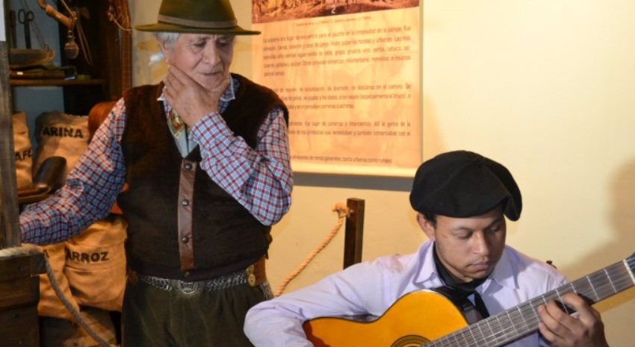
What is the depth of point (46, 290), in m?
3.416
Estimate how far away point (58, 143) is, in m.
3.576
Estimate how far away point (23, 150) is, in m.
3.344
